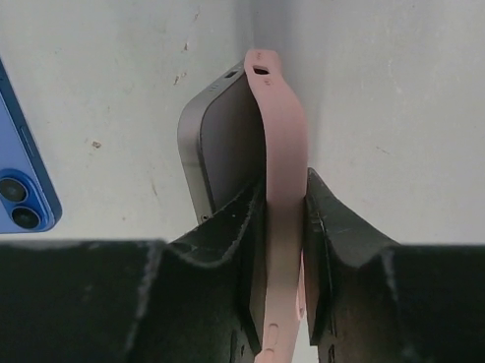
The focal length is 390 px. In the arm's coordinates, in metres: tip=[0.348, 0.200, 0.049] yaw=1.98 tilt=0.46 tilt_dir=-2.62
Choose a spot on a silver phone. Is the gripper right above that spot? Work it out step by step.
Silver phone: pixel (220, 127)
Spot straight below the gripper: (284, 176)
Error right in the picture ~ -0.019 m
Error up in the picture ~ 0.027 m
Picture right, in the arm's axes = (cos(yaw), sin(yaw)) = (cos(1.98), sin(1.98)) = (-0.398, 0.917)
Picture up, in the arm's axes = (-sin(yaw), cos(yaw)) = (-0.917, -0.398)
Move = error right * picture right + error up * picture up = -0.019 * (-0.398, 0.917) + 0.027 * (-0.917, -0.398) = (-0.017, -0.028) m
New position = tip + move = (0.348, 0.200) + (-0.017, -0.028) = (0.331, 0.172) m
Length of the move = sqrt((-0.017)**2 + (-0.028)**2) = 0.033 m
Lined up (within 0.02 m)? 0.033 >= 0.02, so no
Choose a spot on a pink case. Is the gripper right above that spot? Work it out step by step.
Pink case: pixel (279, 105)
Spot straight below the gripper: (284, 176)
Error right in the picture ~ 0.001 m
Error up in the picture ~ 0.038 m
Picture right, in the arm's axes = (cos(yaw), sin(yaw)) = (cos(1.98), sin(1.98)) = (-0.398, 0.917)
Picture up, in the arm's axes = (-sin(yaw), cos(yaw)) = (-0.917, -0.398)
Move = error right * picture right + error up * picture up = 0.001 * (-0.398, 0.917) + 0.038 * (-0.917, -0.398) = (-0.035, -0.014) m
New position = tip + move = (0.348, 0.200) + (-0.035, -0.014) = (0.313, 0.186) m
Length of the move = sqrt((-0.035)**2 + (-0.014)**2) = 0.038 m
Lined up (within 0.02 m)? 0.038 >= 0.02, so no
